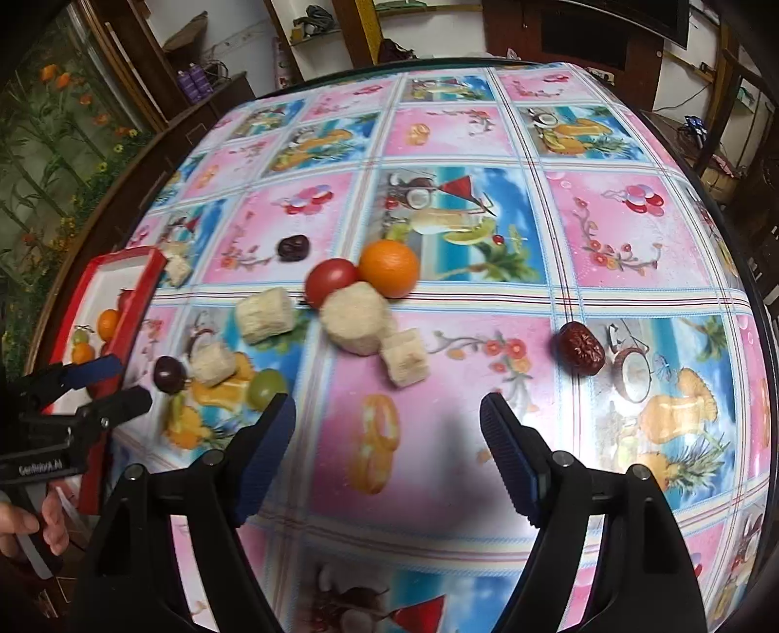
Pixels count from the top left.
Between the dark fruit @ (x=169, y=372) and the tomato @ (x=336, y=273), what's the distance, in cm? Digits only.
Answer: 14.2
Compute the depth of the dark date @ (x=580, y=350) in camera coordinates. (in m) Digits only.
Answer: 0.125
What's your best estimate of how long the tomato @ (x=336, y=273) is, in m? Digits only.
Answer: 0.033
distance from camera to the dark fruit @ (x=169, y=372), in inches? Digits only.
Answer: 6.7
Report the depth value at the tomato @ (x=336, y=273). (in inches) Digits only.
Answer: 6.4
